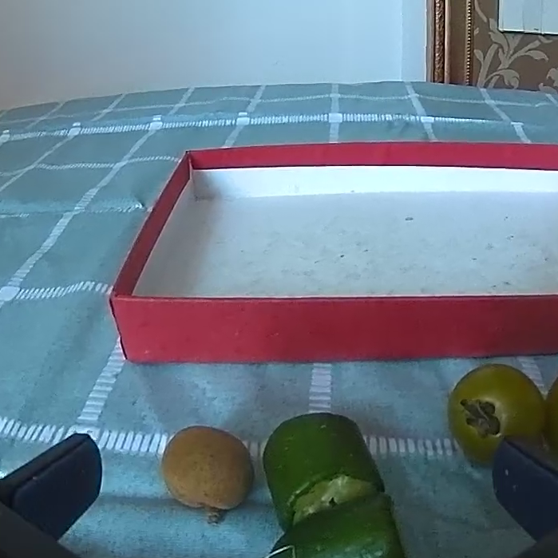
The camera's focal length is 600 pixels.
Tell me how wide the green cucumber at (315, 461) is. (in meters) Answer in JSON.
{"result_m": 0.03}
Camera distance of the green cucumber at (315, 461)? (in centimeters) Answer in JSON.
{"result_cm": 16}
